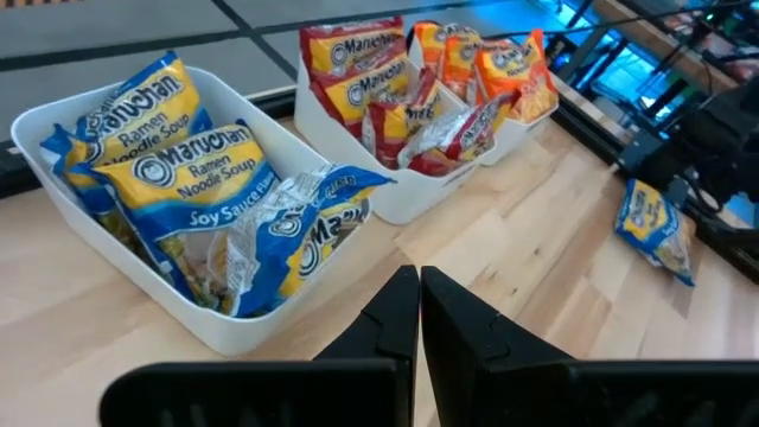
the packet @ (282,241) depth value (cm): 17.9
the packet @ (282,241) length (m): 0.113
